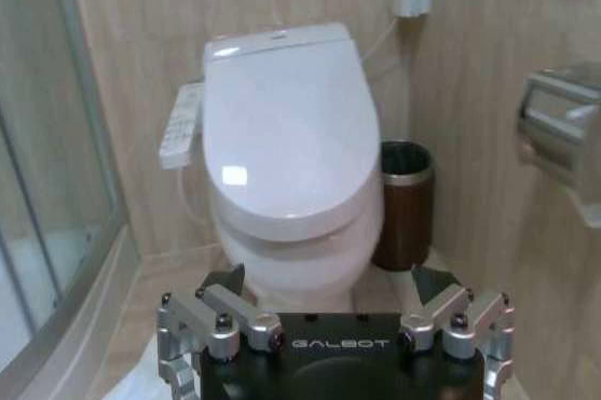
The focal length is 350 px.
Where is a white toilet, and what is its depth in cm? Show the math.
Position in the image: (291, 130)
Opposite edges: (211, 183), (379, 162)
Size in pixels = sqrt((379 - 211)^2 + (183 - 162)^2) = 169 px
Actual size: about 32.2 cm
Distance from the camera = focal length * actual size / size in pixels = 350 * 32.2 / 169 = 66.7 cm
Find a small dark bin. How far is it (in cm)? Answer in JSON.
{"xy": [407, 161], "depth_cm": 126.7}
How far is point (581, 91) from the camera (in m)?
0.52
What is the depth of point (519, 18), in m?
0.77
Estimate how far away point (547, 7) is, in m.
0.69
